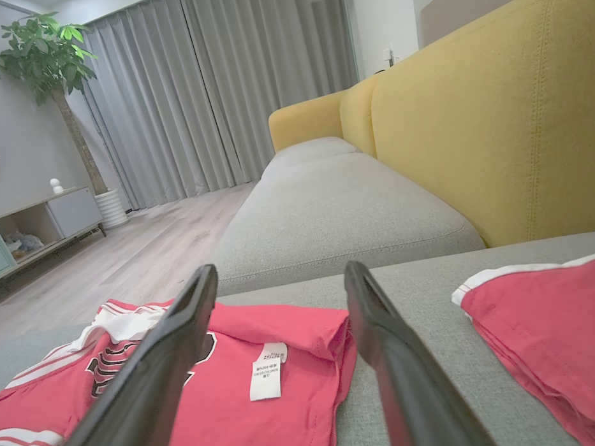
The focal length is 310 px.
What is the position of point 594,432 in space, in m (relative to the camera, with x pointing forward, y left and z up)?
(0.160, -0.159, -0.111)

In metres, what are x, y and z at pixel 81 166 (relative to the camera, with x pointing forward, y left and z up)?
(3.160, 2.242, 0.592)

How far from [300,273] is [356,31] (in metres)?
3.037

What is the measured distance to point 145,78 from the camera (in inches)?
134.36

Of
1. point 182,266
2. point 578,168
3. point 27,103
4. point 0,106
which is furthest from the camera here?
point 27,103

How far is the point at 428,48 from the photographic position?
88.0cm

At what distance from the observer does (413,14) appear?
1.586 metres

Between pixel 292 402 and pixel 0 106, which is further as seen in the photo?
pixel 0 106

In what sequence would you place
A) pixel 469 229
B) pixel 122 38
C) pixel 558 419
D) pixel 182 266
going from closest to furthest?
pixel 558 419, pixel 469 229, pixel 182 266, pixel 122 38

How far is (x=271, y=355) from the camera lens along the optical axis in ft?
0.877

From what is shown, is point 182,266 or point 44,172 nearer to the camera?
point 182,266

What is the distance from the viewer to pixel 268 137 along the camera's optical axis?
3.596 metres

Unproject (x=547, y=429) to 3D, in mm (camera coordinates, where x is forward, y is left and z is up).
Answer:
(174, -144, -118)

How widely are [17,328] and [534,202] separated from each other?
1.986 m

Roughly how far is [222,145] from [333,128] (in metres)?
1.482

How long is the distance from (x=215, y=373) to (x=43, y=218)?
9.020ft

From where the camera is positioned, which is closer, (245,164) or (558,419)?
(558,419)

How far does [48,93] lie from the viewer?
2.801 m

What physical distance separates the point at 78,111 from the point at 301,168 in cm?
326.2

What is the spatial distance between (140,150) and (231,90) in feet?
4.173

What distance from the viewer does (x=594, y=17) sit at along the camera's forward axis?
41.1cm

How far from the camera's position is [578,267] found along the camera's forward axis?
9.97 inches

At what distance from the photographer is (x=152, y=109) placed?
11.497 ft
